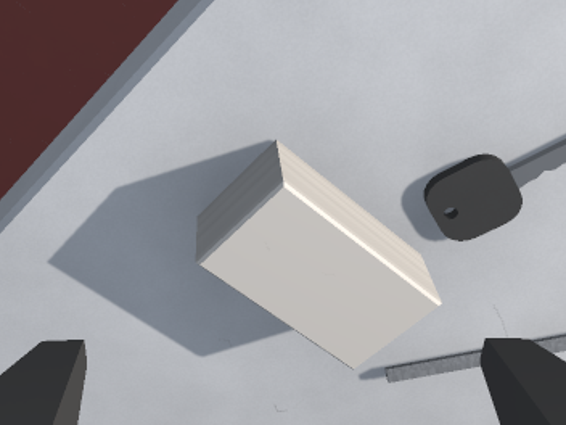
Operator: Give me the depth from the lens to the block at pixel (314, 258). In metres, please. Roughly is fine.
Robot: 0.17 m.
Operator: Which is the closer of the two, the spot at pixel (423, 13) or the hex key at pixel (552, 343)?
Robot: The spot at pixel (423, 13).
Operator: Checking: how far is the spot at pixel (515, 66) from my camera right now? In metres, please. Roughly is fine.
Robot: 0.17 m.
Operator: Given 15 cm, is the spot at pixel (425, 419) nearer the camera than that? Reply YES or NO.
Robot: NO.
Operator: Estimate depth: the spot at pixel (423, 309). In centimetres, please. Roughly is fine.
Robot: 19 cm.
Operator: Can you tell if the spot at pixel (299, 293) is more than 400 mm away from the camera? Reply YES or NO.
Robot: NO.
